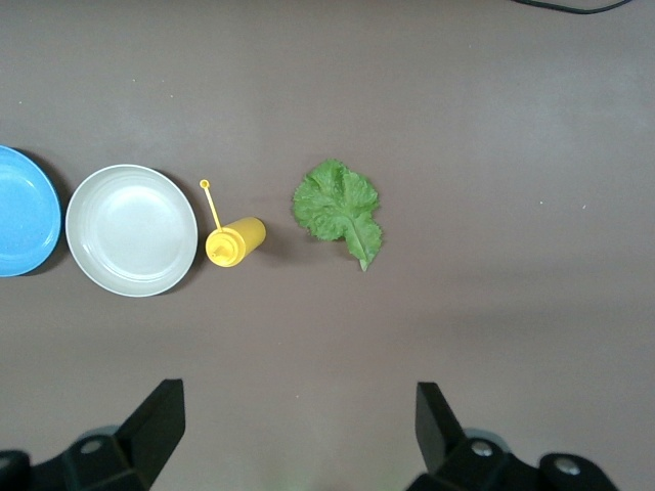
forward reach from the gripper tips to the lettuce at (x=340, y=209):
16.8 inches
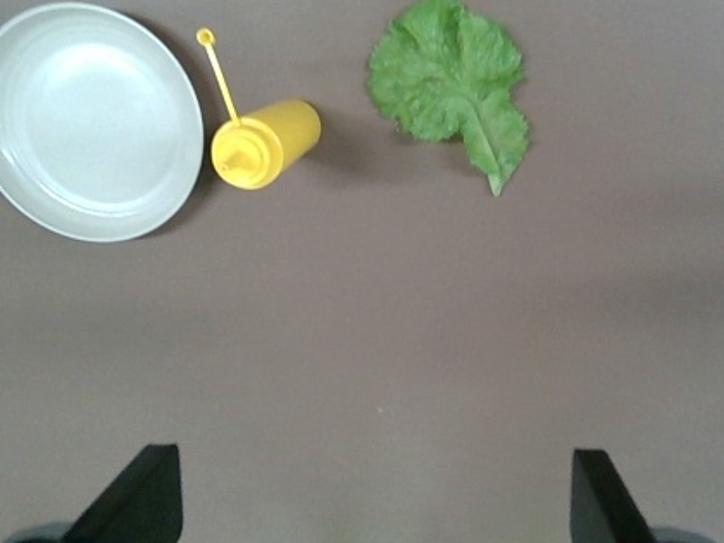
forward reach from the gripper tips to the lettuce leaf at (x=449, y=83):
15.6 inches
